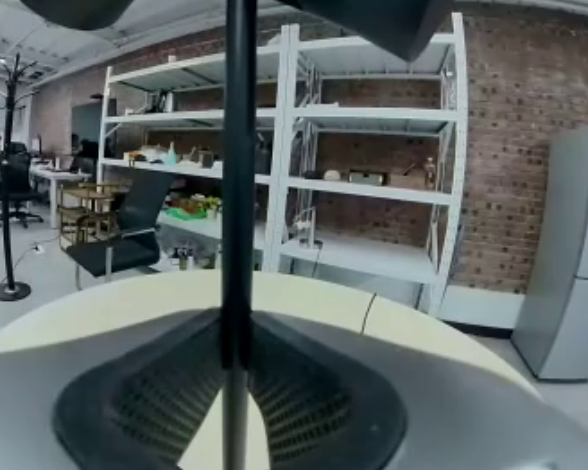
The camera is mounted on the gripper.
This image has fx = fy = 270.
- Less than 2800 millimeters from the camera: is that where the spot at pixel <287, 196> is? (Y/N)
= Y
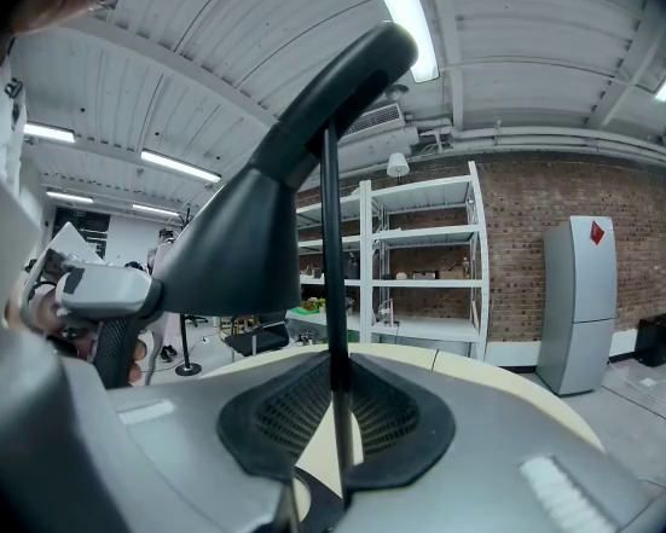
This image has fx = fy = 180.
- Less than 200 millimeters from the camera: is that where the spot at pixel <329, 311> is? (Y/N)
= Y
